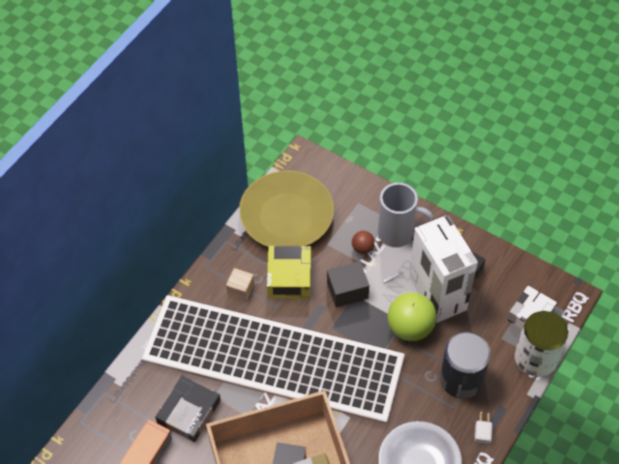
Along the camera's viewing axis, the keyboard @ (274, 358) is 1.97 m out.
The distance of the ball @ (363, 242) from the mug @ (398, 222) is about 0.08 m.
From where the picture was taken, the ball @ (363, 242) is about 2.07 m away.
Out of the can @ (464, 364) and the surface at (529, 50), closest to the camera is the can @ (464, 364).
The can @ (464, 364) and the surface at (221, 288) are 0.47 m apart.
